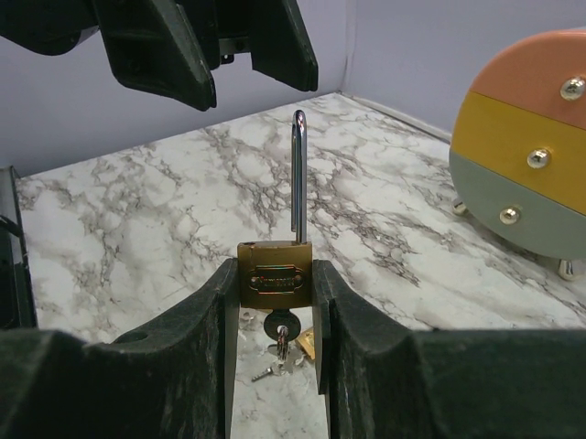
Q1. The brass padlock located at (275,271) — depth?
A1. 0.126 m

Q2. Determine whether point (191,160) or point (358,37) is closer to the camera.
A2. point (191,160)

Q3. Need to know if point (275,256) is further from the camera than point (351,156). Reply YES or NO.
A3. NO

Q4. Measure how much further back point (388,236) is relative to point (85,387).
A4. 0.455 m

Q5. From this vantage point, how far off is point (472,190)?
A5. 0.469 m

